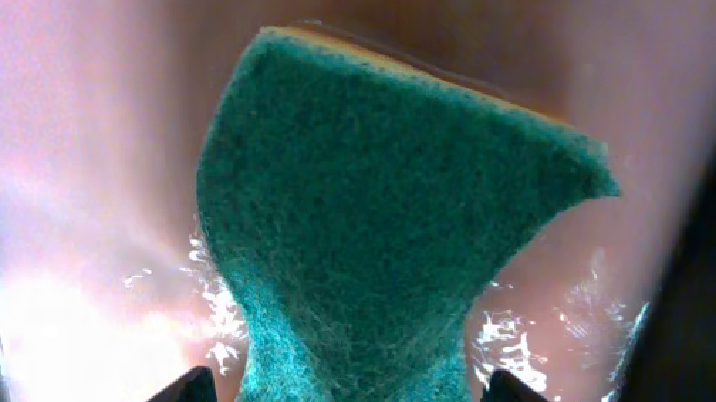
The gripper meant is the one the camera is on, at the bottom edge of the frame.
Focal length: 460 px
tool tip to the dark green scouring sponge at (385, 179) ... 2 inches
